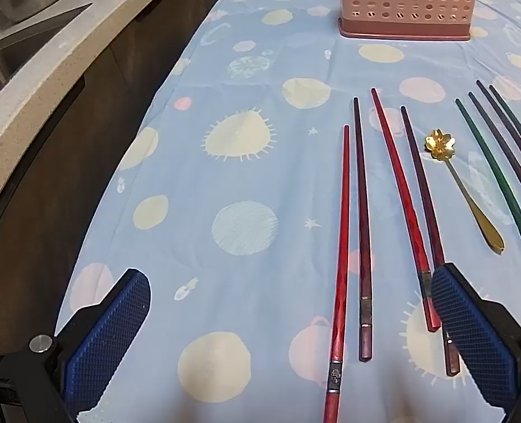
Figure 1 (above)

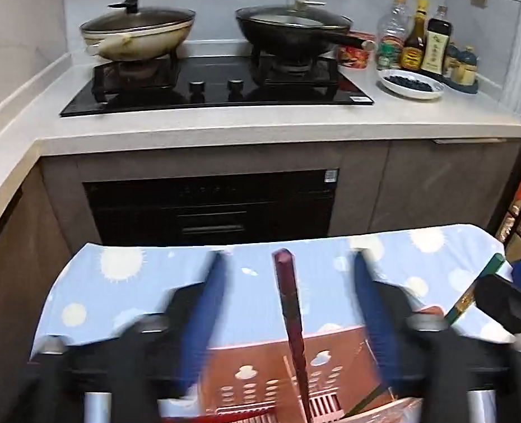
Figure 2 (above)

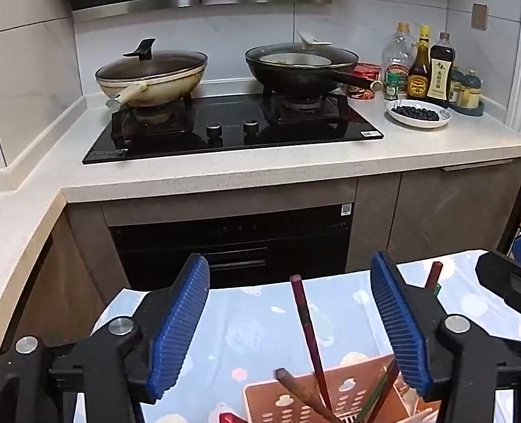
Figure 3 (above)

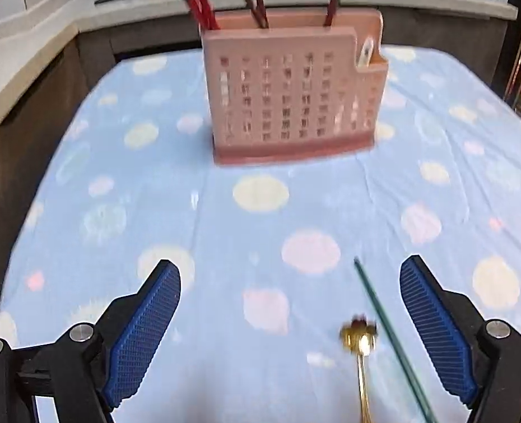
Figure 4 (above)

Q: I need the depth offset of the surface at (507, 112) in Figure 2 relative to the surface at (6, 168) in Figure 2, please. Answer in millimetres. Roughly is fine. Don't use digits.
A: three hundred twenty-six millimetres
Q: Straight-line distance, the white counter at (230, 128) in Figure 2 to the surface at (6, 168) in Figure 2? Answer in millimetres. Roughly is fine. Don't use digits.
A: four hundred fifty-five millimetres
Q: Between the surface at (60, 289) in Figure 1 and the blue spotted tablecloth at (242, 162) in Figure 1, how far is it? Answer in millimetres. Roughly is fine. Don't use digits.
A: three hundred twenty-nine millimetres
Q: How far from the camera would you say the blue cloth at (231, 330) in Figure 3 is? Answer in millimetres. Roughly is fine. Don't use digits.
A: four hundred fifty-two millimetres
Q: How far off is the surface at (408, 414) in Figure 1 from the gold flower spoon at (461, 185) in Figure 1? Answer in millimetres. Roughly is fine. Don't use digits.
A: one hundred seventy-seven millimetres
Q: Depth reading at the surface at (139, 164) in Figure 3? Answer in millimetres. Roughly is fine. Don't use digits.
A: seven hundred forty-eight millimetres
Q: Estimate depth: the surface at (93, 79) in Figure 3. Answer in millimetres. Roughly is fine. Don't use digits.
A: one thousand ninety-three millimetres
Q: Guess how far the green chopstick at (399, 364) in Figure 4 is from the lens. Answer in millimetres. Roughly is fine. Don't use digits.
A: two hundred nineteen millimetres
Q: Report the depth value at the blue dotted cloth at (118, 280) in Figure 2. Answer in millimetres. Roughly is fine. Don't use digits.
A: four hundred nineteen millimetres
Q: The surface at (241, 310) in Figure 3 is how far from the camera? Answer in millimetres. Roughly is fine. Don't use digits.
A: four hundred seventy-six millimetres
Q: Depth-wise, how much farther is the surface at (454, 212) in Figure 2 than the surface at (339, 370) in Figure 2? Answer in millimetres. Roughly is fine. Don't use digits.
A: six hundred eighty-four millimetres
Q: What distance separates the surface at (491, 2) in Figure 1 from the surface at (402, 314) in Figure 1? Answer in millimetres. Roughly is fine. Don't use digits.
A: five hundred ninety-one millimetres
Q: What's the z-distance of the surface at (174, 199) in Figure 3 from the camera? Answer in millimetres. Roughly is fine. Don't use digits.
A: seven hundred forty millimetres
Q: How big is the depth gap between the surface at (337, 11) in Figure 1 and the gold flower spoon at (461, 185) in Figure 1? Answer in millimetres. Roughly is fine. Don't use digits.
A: two hundred two millimetres
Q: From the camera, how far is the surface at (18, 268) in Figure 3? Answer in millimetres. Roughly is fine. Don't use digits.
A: four hundred seventy-two millimetres
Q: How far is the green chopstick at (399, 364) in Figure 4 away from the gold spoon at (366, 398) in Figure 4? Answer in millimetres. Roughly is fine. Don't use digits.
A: thirty-six millimetres
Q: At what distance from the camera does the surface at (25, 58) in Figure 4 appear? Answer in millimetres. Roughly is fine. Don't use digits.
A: five hundred twelve millimetres
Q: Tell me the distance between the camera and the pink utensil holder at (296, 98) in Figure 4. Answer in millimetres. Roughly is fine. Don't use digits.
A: three hundred twelve millimetres
